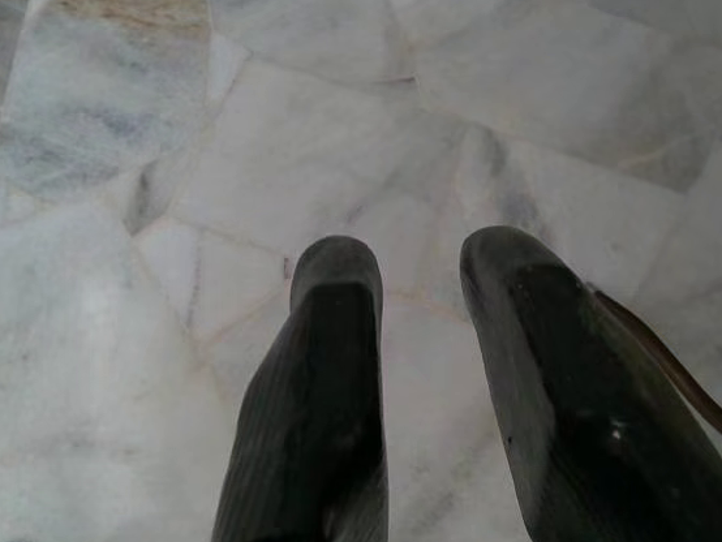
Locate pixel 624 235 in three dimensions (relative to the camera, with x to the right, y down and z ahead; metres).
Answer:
(0.410, -0.055, 0.803)

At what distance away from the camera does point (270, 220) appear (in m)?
0.769

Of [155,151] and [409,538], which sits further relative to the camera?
[155,151]

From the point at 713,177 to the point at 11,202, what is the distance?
1.091m

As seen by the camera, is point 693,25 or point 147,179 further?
point 693,25

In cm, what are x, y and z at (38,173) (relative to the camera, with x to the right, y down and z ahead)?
(-48.6, -14.6, 78.6)

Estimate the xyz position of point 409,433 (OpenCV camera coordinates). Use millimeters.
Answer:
(63, 208, 675)

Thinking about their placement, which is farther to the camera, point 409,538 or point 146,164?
point 146,164

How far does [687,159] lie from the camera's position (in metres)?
0.836

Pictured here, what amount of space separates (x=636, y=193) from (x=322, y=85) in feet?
1.754

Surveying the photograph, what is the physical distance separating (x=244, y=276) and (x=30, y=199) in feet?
1.132

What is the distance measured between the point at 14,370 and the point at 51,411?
0.252ft

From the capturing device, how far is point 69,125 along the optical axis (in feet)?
2.676

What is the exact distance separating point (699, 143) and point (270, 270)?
723mm

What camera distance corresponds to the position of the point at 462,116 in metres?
0.839

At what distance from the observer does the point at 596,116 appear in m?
0.848

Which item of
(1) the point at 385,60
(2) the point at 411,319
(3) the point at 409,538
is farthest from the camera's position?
(1) the point at 385,60

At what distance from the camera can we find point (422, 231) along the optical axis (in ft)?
2.532

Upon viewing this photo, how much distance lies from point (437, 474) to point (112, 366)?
1.455 feet

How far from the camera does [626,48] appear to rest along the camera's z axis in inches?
34.91

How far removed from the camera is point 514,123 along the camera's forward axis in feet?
2.751

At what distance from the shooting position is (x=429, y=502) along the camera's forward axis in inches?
25.59

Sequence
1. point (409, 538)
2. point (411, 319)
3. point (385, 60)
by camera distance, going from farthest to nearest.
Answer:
point (385, 60), point (411, 319), point (409, 538)
